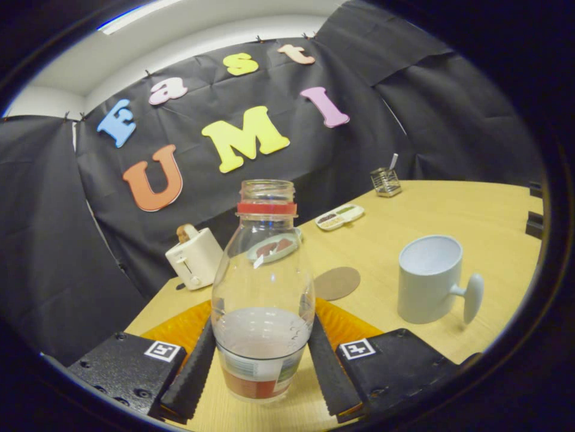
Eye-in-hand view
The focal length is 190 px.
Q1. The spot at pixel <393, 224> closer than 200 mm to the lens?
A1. no

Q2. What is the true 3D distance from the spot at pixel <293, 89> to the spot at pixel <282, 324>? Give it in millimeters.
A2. Taking depth into account, the spot at pixel <293, 89> and the spot at pixel <282, 324> are 1106 mm apart.

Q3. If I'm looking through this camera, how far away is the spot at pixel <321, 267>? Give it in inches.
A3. The spot at pixel <321, 267> sits 16 in from the camera.

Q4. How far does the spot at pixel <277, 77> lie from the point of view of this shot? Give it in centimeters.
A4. The depth of the spot at pixel <277, 77> is 79 cm.

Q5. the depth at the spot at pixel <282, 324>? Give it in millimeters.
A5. Looking through the camera, the spot at pixel <282, 324> is about 81 mm away.

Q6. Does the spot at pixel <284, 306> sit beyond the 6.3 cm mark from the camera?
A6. yes

